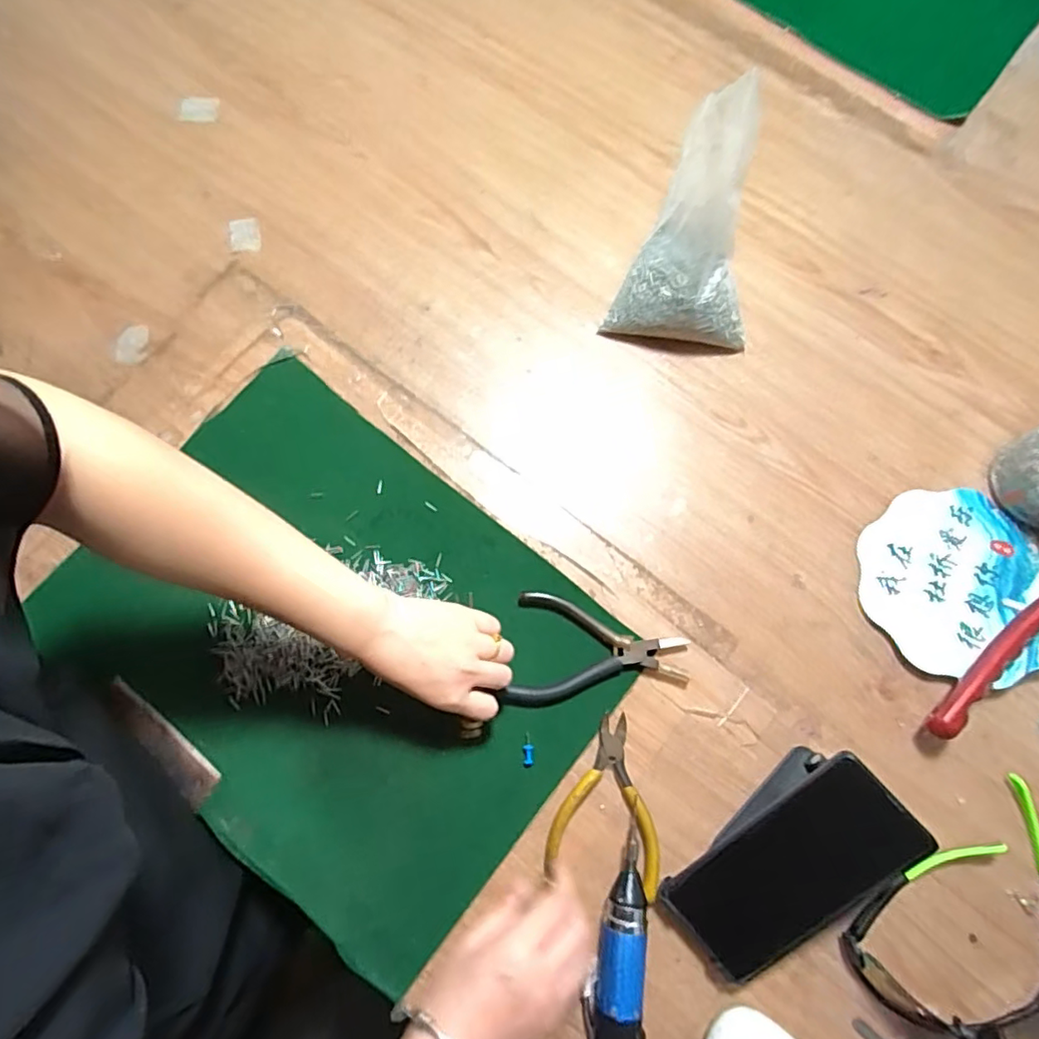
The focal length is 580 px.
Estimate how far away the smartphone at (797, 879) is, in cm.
38.9
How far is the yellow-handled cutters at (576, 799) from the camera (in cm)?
43.6
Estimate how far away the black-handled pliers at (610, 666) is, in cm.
46.3
